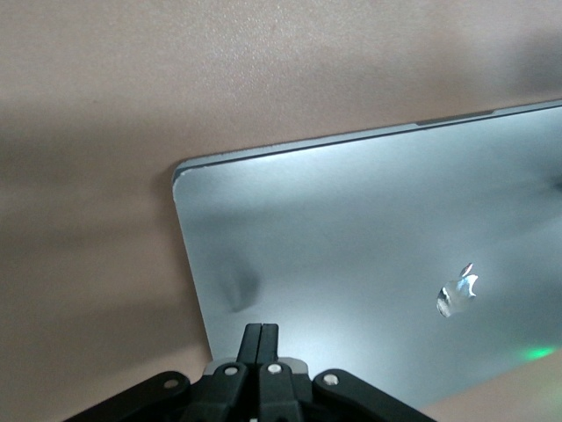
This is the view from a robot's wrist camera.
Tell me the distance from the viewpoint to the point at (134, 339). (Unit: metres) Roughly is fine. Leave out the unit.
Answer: 0.17
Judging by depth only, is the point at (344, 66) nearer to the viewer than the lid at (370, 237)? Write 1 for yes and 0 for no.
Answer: 1
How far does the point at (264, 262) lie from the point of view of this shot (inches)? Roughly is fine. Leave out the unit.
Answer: 7
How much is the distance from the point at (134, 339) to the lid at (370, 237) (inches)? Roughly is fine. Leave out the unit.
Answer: 5
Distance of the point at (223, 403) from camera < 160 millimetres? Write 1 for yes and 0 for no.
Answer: 1
